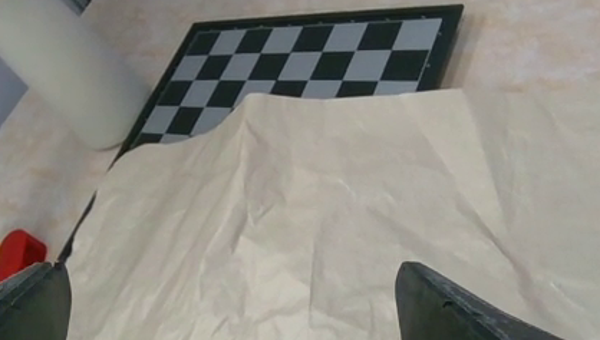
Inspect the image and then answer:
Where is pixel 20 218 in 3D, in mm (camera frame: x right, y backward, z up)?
(-322, -687, -56)

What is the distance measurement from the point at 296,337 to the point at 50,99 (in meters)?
0.378

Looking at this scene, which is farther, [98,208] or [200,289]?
[98,208]

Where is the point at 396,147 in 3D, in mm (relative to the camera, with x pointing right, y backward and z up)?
(74, -491, 17)

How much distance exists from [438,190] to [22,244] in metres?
0.415

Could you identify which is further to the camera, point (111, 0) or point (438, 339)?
point (111, 0)

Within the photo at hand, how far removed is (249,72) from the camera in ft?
2.065

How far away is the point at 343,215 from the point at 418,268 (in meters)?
0.328

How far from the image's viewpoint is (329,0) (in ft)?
2.216

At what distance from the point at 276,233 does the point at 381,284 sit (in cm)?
8.8

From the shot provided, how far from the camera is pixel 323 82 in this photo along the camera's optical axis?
574 millimetres

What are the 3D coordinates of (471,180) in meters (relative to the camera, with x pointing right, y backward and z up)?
(0.124, -0.465, -0.008)

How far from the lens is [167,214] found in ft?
1.773

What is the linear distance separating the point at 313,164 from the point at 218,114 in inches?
6.22

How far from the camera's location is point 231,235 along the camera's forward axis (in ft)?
1.553

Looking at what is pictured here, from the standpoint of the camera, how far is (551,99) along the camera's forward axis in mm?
489

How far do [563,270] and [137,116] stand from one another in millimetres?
452

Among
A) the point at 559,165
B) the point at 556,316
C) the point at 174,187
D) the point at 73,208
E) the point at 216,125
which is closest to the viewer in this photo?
the point at 556,316

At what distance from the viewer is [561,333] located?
387 mm

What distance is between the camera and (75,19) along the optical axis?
0.609 meters

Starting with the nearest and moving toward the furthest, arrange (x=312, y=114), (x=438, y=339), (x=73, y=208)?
1. (x=438, y=339)
2. (x=312, y=114)
3. (x=73, y=208)

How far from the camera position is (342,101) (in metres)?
0.516

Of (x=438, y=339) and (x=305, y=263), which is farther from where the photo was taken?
(x=305, y=263)
